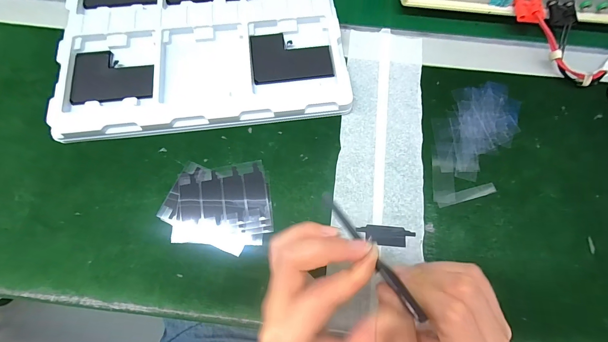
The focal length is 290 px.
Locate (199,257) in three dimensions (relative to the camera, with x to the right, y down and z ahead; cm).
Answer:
(-9.8, 8.2, 27.1)

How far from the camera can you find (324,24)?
34.3 centimetres

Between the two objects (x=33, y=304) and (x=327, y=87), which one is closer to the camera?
(x=327, y=87)

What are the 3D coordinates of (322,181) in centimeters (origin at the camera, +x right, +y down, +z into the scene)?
(2.0, 1.1, 29.8)

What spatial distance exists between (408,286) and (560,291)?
20.7 cm

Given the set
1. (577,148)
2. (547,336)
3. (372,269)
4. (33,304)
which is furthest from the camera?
(33,304)

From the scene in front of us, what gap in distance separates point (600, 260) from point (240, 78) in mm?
403

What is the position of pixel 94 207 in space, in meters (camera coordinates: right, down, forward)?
(-0.211, 0.036, 0.288)

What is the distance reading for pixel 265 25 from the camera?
0.341 m

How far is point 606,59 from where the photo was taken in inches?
13.21

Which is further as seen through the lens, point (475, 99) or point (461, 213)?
point (475, 99)

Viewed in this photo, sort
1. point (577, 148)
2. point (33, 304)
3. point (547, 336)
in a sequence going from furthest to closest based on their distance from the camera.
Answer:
point (33, 304) > point (577, 148) > point (547, 336)

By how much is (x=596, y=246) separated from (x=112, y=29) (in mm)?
562

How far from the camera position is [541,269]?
0.271 metres

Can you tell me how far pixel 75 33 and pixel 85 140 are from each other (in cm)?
13.4

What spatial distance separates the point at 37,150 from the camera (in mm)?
307

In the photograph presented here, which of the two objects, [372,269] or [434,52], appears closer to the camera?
[372,269]

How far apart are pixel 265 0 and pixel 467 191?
1.048 ft

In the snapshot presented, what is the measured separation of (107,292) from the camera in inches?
10.26

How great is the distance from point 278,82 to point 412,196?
0.629ft

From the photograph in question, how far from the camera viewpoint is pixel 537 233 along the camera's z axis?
28.1cm

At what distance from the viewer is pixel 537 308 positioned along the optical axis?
0.262m

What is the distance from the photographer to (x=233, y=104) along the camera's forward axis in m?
0.310
